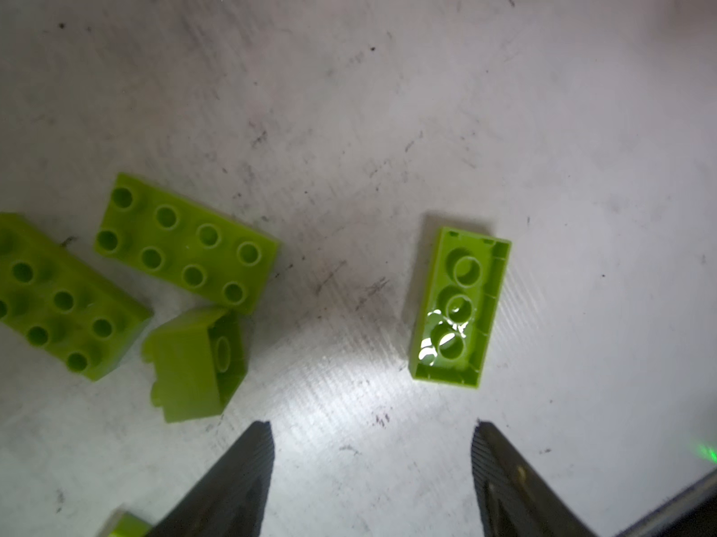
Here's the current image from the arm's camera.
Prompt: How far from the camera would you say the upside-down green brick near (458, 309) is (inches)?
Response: 5.2 in.

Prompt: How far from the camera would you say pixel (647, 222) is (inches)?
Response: 5.5 in.

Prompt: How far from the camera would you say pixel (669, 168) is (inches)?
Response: 5.4 in.

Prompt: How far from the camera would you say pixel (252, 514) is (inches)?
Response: 3.3 in.

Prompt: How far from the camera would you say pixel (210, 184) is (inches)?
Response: 5.0 in.

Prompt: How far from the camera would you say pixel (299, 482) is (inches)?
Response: 5.8 in.

